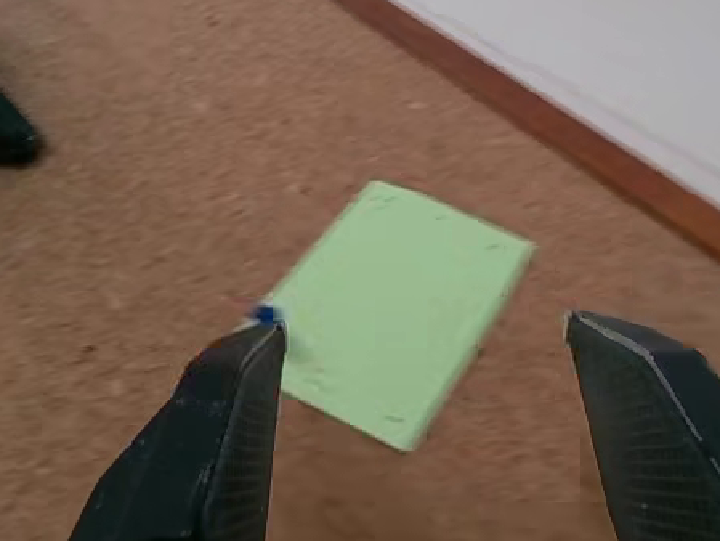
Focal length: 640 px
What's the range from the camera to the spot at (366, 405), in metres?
~0.141 metres
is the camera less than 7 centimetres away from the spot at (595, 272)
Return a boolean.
False
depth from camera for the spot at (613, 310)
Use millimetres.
~161 millimetres
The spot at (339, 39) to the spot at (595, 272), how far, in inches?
~5.3 inches
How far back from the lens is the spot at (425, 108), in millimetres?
~214 millimetres
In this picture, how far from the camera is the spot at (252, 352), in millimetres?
~89 millimetres
